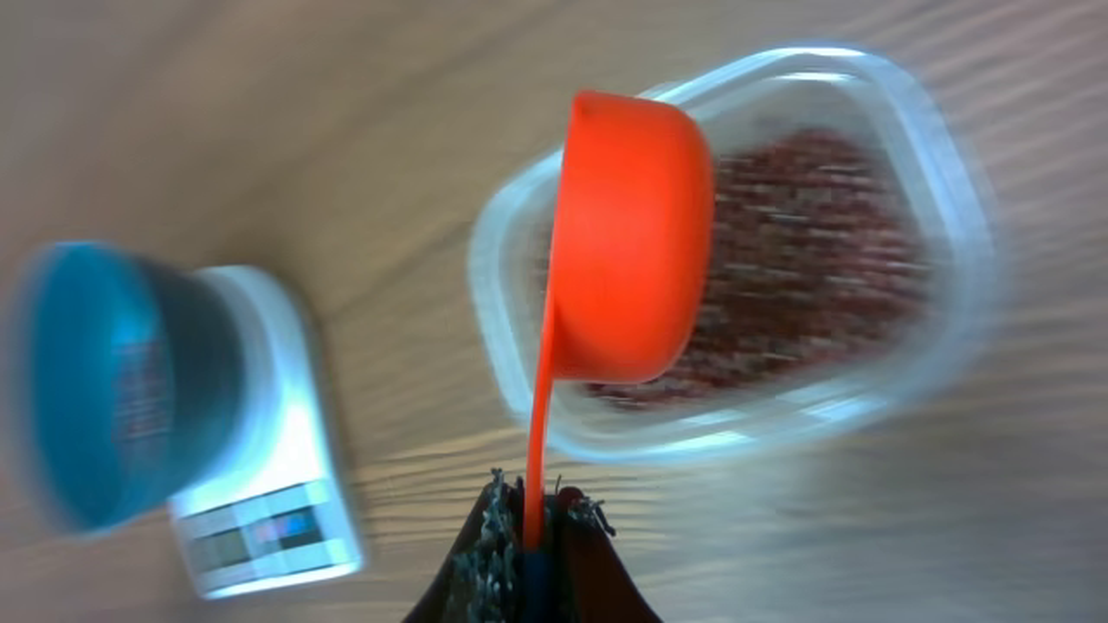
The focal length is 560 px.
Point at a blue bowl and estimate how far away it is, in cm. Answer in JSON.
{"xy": [132, 352], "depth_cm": 39.3}
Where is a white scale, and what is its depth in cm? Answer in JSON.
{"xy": [267, 533], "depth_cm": 36.5}
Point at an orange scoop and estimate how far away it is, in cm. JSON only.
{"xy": [632, 218], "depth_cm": 10.7}
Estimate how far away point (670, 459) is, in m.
0.260
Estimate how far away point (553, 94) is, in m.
0.290
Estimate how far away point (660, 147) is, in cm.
11.2
